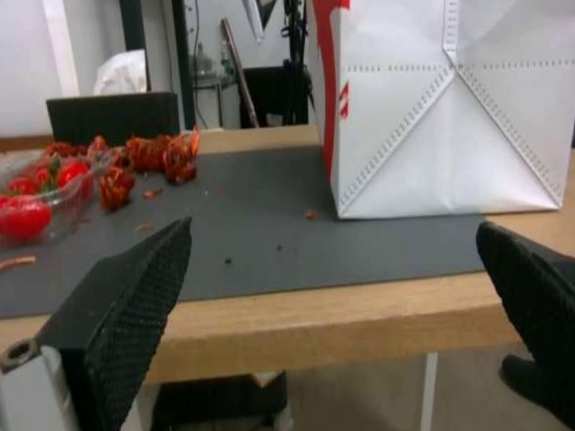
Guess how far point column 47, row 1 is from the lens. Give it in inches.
29 inches.

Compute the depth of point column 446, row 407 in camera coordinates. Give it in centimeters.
114 centimeters.

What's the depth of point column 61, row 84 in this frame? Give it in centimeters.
76 centimeters.

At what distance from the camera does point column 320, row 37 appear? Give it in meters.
0.33 meters.

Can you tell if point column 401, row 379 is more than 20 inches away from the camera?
Yes.

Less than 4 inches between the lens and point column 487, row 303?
No.

